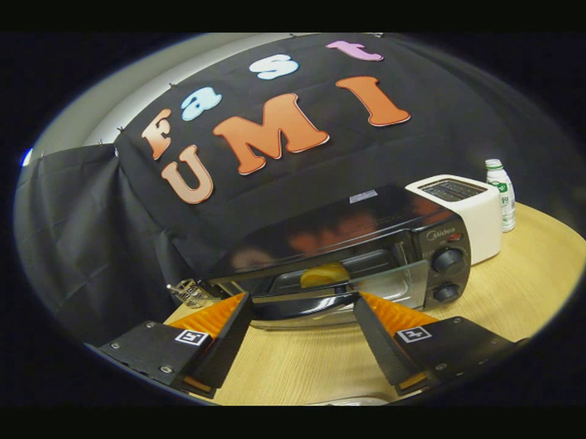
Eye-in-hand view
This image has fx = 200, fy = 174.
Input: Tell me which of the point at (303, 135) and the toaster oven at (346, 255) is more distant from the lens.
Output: The point at (303, 135).
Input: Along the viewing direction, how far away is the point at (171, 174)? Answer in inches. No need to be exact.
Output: 34 inches.
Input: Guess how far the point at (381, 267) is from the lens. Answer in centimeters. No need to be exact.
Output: 29 centimeters.
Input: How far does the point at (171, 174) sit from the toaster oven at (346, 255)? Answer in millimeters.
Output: 995 millimeters.
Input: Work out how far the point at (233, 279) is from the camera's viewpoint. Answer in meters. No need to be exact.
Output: 0.24 meters.
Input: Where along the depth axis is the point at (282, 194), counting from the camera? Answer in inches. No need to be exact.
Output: 31 inches.
